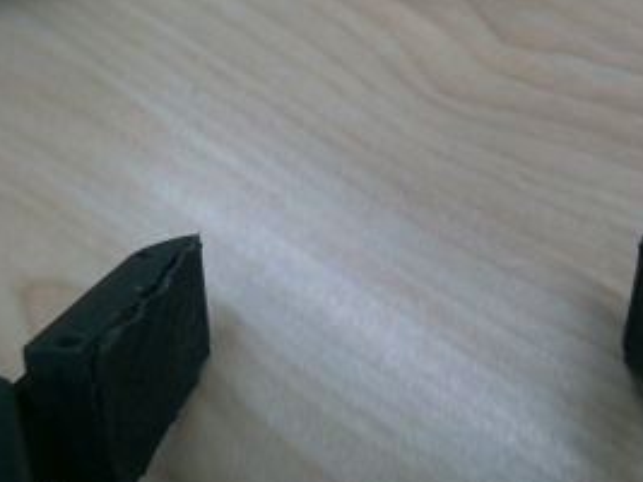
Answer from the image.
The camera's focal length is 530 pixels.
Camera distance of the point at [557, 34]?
That's 135 mm.

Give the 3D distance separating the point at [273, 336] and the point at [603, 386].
Roughly 64 mm.

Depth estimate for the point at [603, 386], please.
94 mm.

